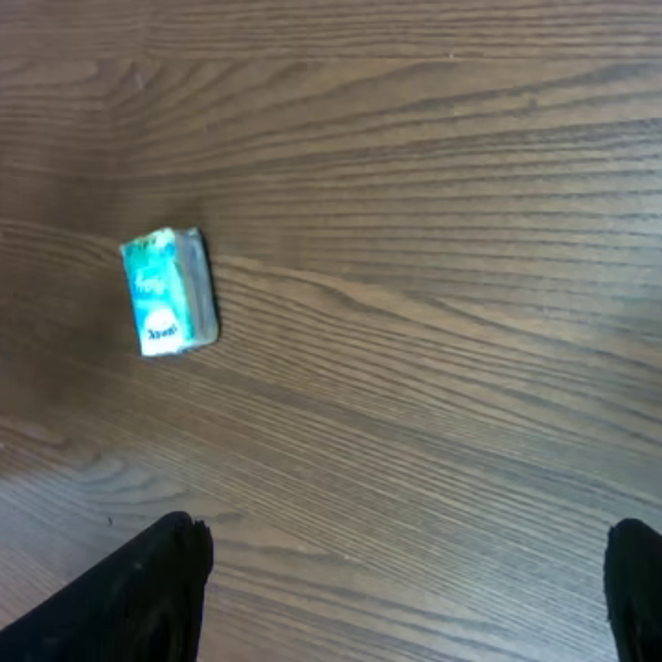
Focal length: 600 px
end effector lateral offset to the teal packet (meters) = left by 0.157
